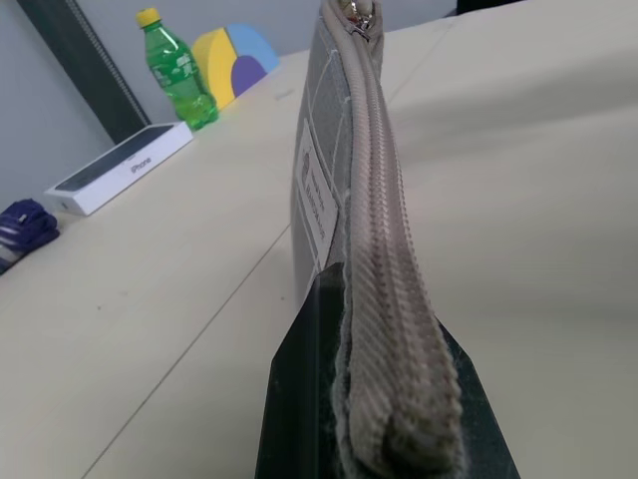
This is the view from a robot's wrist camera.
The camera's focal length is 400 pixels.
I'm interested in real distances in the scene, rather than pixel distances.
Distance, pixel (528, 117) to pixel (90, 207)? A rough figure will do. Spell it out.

eighteen inches

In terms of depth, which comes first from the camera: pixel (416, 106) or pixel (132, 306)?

pixel (132, 306)

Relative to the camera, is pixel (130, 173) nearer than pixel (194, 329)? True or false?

false

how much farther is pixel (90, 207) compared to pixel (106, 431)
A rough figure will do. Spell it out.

eleven inches

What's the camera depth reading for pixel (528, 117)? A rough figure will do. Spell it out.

eleven inches

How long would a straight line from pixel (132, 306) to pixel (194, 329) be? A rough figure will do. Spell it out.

three inches

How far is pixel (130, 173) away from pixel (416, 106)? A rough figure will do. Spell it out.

fourteen inches

